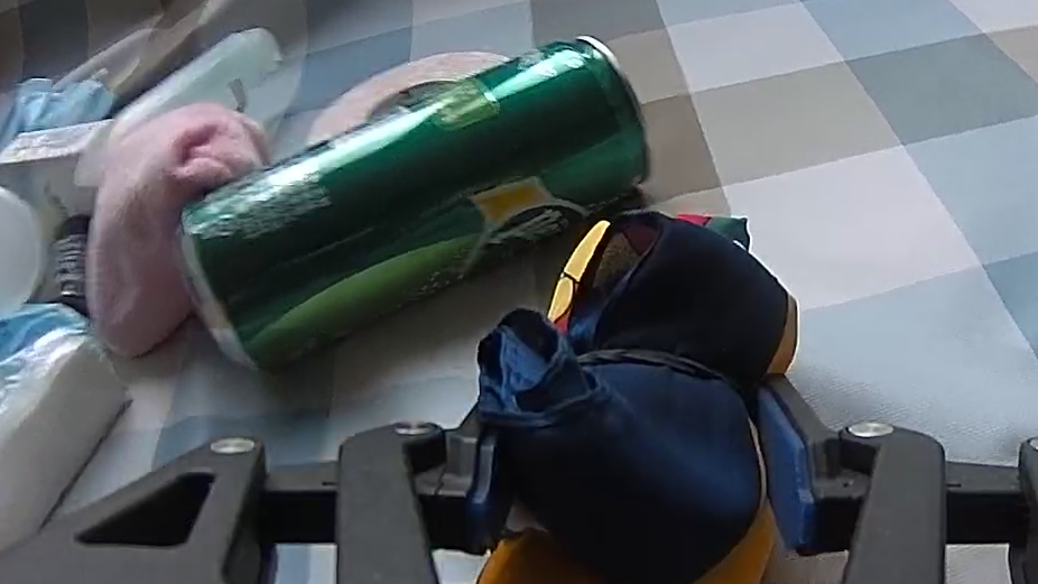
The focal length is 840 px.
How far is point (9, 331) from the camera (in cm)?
20.3
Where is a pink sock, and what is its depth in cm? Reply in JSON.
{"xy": [177, 155], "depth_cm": 22.8}
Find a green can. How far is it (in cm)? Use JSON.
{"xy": [302, 251], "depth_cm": 21.3}
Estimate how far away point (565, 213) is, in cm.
24.9
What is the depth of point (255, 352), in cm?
21.1
